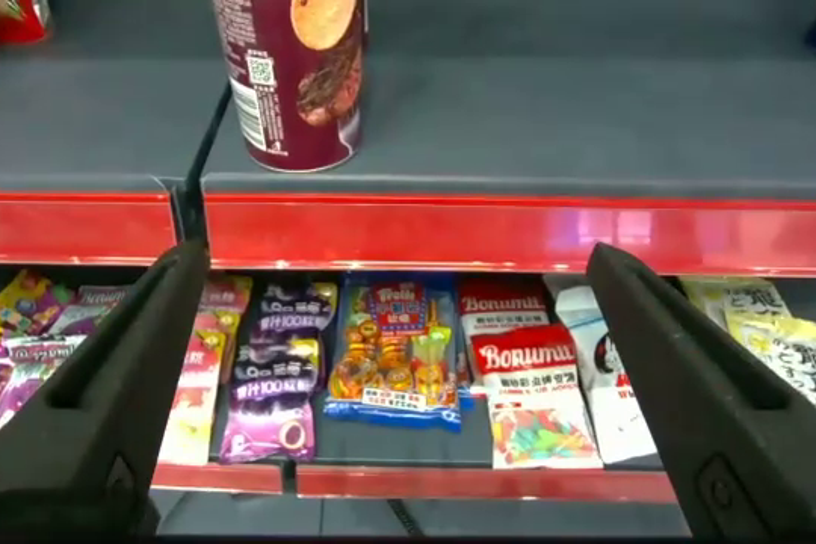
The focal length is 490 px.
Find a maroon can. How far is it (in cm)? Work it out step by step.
Location: (292, 76)
Edges: (231, 86), (361, 86)
Size in pixels = 361 - 231 = 130 px
Physical size ≈ 6.3 cm
Depth = focal length × physical size / size in pixels = 490 × 6.3 / 130 = 23.7 cm
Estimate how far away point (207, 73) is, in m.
0.334
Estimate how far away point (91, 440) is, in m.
0.070
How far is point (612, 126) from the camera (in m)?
0.284
